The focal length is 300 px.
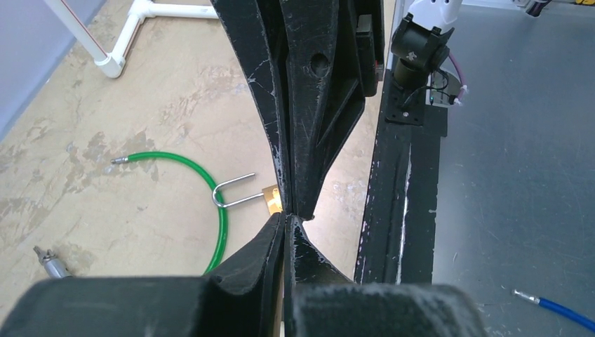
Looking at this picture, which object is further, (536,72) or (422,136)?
(536,72)

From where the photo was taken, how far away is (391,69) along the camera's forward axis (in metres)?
0.60

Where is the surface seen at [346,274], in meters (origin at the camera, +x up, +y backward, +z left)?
(-0.155, -0.455, -0.067)

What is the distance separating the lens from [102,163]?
550 mm

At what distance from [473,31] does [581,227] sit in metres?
0.43

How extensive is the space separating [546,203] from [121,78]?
832 mm

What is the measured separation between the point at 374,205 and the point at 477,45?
1.411 feet

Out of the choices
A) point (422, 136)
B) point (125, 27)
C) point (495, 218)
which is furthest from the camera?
point (125, 27)

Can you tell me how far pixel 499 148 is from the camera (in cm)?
52.6

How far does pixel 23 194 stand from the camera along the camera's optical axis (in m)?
0.53

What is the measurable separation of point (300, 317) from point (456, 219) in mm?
512

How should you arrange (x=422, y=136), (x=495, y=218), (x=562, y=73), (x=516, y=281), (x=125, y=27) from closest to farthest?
(x=516, y=281) → (x=495, y=218) → (x=422, y=136) → (x=562, y=73) → (x=125, y=27)

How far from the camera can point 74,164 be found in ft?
1.81

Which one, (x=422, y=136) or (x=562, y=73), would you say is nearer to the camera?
(x=422, y=136)

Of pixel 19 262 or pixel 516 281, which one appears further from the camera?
pixel 19 262

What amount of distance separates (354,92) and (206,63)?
0.57 m

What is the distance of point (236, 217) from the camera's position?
0.50 meters

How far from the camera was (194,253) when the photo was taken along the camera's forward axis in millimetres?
474

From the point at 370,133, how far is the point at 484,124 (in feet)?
0.68

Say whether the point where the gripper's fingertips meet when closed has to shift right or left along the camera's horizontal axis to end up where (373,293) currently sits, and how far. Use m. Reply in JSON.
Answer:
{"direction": "right", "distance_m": 0.016}

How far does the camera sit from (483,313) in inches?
16.50

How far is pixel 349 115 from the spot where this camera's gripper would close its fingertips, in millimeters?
70

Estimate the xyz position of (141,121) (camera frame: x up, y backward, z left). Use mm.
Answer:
(98, -587, 315)

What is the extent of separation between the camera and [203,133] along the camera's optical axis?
1.868ft

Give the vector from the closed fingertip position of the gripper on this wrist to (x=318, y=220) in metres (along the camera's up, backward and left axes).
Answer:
(-0.056, -0.342, -0.035)

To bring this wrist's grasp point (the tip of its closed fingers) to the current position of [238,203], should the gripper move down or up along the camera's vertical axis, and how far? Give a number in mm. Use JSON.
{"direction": "down", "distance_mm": 29}

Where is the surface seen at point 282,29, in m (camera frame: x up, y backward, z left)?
(0.058, -0.123, 0.008)
